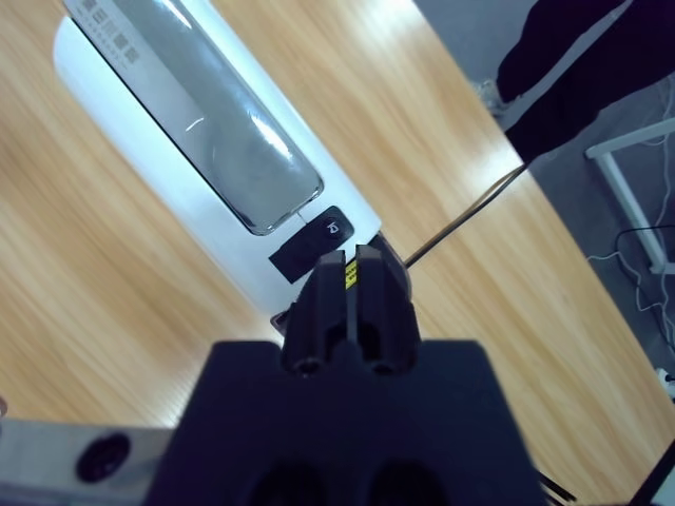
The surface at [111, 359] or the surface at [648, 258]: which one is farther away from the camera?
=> surface at [648, 258]
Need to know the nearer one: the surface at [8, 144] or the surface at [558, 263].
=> surface at [8, 144]
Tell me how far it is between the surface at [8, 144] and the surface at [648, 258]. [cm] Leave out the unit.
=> 224.5
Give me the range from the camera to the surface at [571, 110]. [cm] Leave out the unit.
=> 89.2
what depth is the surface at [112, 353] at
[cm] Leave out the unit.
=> 33.5
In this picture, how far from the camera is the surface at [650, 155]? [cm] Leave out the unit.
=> 155.2
